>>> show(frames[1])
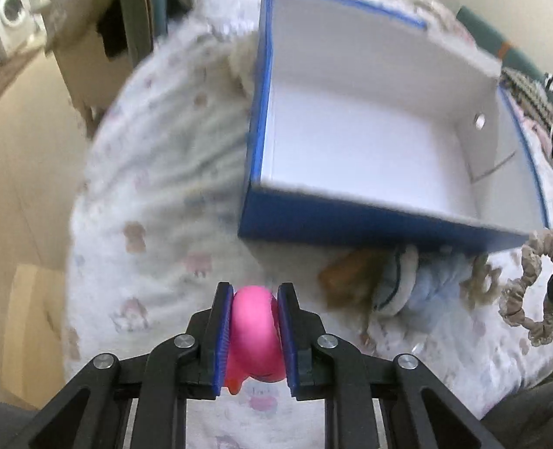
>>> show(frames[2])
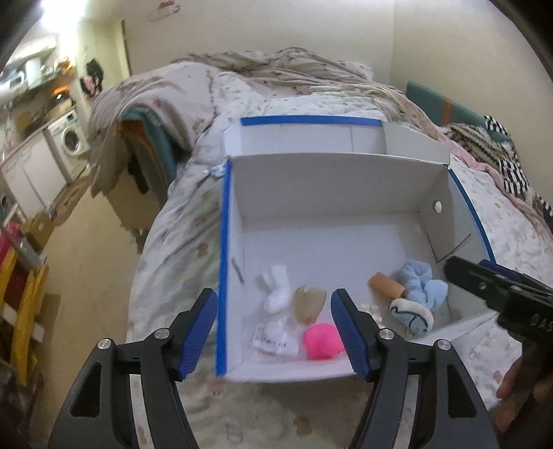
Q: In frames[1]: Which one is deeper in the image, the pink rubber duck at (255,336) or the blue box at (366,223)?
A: Between the blue box at (366,223) and the pink rubber duck at (255,336), the greater distance from the camera belongs to the blue box.
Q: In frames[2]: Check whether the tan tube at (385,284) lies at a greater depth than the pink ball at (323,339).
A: yes
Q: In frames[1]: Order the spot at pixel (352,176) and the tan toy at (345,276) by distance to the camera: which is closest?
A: Comparing the spot at pixel (352,176) and the tan toy at (345,276), the smaller distance from the camera belongs to the tan toy at (345,276).
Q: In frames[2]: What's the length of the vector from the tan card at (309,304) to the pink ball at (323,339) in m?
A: Going straight from the tan card at (309,304) to the pink ball at (323,339) covers 0.051m.
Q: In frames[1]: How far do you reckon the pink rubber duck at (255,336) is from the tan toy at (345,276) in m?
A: The 3D distance between the pink rubber duck at (255,336) and the tan toy at (345,276) comes to 0.177m.
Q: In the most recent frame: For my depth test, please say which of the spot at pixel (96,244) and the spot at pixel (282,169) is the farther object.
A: Of the pair the spot at pixel (96,244) and the spot at pixel (282,169), the one farther out is the spot at pixel (96,244).
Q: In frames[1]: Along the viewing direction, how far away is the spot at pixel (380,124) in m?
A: The spot at pixel (380,124) appears at a camera distance of 0.334m.
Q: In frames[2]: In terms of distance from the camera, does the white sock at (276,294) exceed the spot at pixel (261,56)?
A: no
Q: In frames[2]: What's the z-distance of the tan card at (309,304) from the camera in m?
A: In camera coordinates, the tan card at (309,304) has a depth of 0.250m.
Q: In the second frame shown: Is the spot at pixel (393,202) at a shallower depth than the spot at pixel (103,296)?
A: yes
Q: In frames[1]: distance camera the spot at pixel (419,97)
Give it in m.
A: From the lens, the spot at pixel (419,97) is about 0.330m away.
